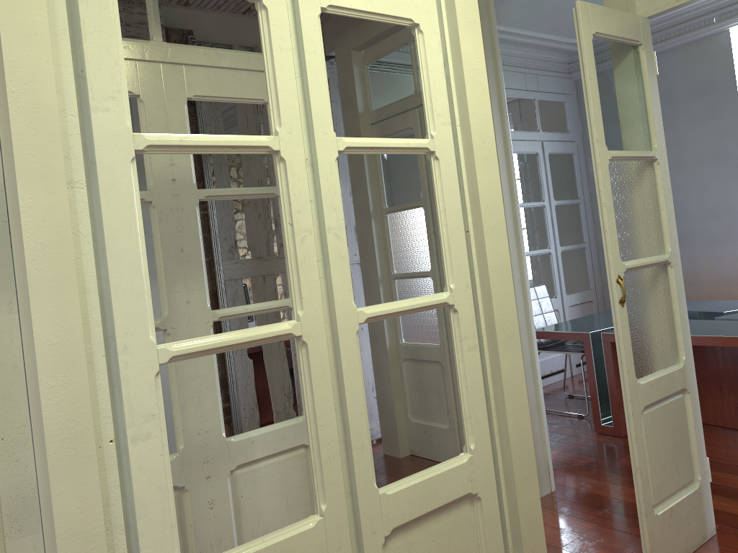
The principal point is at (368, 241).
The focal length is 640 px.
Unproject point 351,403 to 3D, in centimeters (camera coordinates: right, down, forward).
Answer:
(-4, 40, 156)

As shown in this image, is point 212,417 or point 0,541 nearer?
point 0,541

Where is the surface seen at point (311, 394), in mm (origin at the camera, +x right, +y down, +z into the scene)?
(-134, 360, 1497)

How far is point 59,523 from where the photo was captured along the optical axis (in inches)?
43.9

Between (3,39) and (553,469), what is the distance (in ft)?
11.2

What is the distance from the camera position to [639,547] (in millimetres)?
2620

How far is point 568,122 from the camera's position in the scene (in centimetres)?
615

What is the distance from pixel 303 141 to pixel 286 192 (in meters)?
0.15

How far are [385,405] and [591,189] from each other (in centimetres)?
330

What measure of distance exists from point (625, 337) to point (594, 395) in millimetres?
1918

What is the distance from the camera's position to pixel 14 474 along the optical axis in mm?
1842

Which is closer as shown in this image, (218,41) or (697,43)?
(218,41)

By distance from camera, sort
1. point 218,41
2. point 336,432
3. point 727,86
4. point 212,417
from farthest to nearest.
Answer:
point 727,86 → point 218,41 → point 212,417 → point 336,432

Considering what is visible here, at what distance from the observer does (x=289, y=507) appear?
2389 millimetres

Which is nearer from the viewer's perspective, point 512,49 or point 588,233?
point 512,49

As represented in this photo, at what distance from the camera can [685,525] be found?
8.24ft

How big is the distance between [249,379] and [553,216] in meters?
3.26

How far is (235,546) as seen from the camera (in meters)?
2.24

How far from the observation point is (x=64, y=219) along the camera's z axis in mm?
1164

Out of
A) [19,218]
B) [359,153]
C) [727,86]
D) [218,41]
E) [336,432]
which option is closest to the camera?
[19,218]

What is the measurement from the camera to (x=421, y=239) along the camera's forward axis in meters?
3.92

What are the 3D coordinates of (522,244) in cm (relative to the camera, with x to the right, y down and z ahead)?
(79, 2, 331)

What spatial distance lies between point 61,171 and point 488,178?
1155 millimetres
